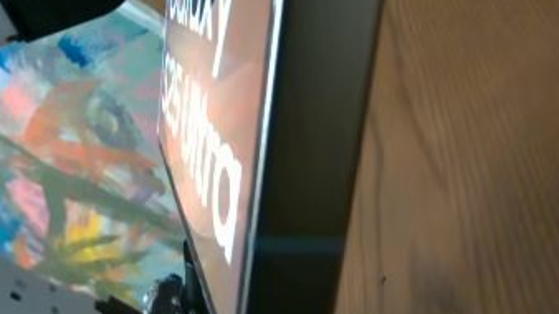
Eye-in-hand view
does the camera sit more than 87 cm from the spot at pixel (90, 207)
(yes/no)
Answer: Yes
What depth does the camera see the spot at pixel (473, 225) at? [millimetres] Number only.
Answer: 391
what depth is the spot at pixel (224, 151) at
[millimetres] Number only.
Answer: 54
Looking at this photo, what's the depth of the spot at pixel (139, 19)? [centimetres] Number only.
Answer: 83.0
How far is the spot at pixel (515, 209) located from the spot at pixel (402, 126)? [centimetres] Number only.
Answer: 15.4
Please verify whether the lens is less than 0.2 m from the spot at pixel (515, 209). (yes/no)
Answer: No
